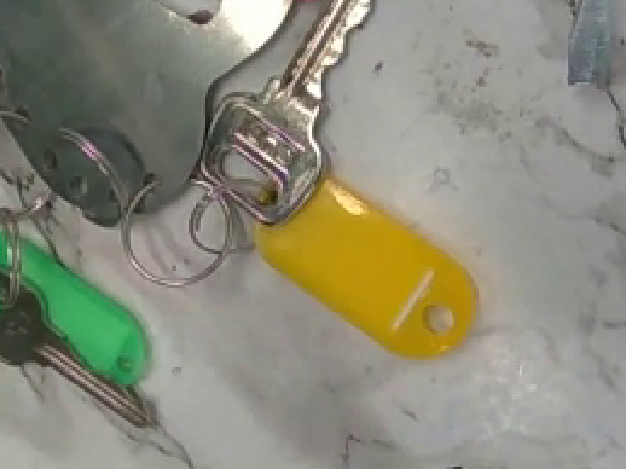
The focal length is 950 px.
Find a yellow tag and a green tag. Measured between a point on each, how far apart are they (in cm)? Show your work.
Yellow tag: pixel (356, 257), depth ≈ 18.7 cm
Green tag: pixel (105, 334), depth ≈ 21.7 cm
Offset across the image ≈ 5.5 cm
Depth offset = 21.7 - 18.7 = 3.0 cm
Distance = √(offset across the image² + depth offset²) = √(5.5² + 3.0²) = 6.3 cm
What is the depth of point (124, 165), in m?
0.201
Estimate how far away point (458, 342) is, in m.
0.189
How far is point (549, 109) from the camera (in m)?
0.167
